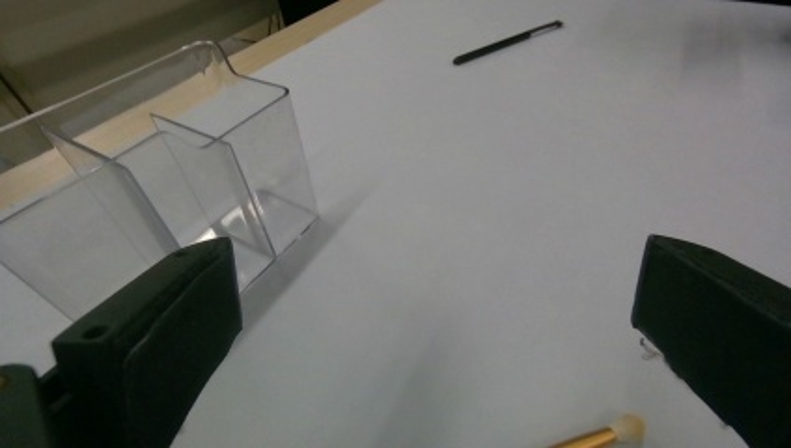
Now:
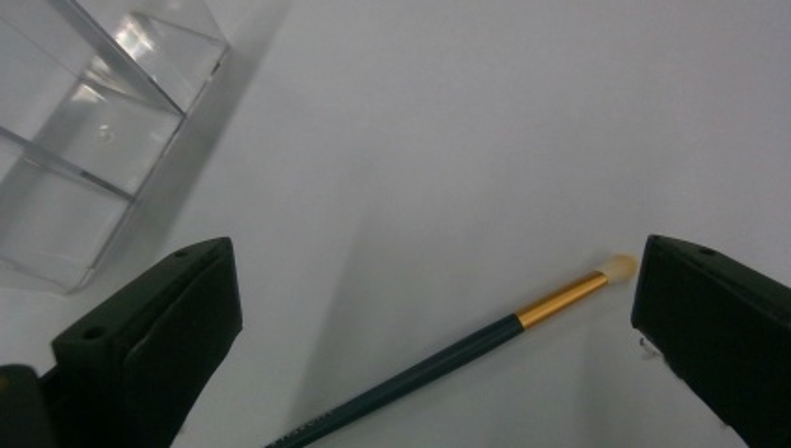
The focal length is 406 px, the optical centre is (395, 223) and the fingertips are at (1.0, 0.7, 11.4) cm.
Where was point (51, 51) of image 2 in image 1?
[204, 204]
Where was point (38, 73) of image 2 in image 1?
[186, 221]
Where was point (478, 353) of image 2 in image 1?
out of view
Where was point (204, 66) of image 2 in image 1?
[297, 228]
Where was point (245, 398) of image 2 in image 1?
out of view
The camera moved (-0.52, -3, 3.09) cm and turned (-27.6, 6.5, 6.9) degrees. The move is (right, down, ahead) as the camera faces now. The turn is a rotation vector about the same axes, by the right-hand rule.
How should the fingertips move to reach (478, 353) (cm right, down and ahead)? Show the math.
Match in image 1: out of view, so can't triangulate
Depth by eye ≈ 14.4 cm
Right of the camera = (x - centre x) × depth / focal length = (478 - 395) × 14.4 / 406 = 2.9 cm
Down from the camera = (y - centre y) × depth / focal length = (353 - 223) × 14.4 / 406 = 4.6 cm
Offset = (right, down, depth) - fingertips = (2.9, 4.6, 14.4) - (1.0, 0.7, 11.4) = (1.9, 3.9, 3.0) cm
Is that point where the fingertips would close? no
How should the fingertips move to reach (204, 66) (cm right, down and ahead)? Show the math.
Match in image 1: (297, 228)
Lens distortion: small
With the camera's turn undone = (297, 228) rotated by (27.6, -6.5, -6.9) degrees = (220, 31)
Shift in y = 31 - 66 = -35 px
Pixels from centre = 31 - 223 = -192 px
Depth = (focal length × move down - pixels from centre × move ahead) / shift = (406 × (-3) - (-192) × 3.09) / (-35) = (-1218 - (-593.28)) / (-35) = -624.72 / (-35) = 17.8 cm
Right of the camera = (x - centre x) × depth / focal length = (204 - 395) × 17.8 / 406 = -8.4 cm
Down from the camera = (y - centre y) × depth / focal length = (66 - 223) × 17.8 / 406 = -6.9 cm
Offset = (right, down, depth) - fingertips = (-8.4, -6.9, 17.8) - (1.0, 0.7, 11.4) = (-9.4, -7.6, 6.4) cm
Is that point where the fingertips would close? no
